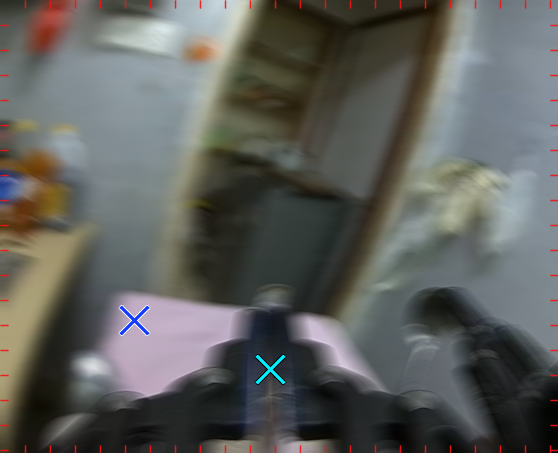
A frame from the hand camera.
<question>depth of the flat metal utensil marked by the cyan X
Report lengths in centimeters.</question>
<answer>~10.9 centimeters</answer>
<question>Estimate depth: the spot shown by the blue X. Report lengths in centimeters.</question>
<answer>~44.1 centimeters</answer>
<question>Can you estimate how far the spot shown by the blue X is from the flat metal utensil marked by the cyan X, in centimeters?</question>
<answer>~42.3 centimeters</answer>
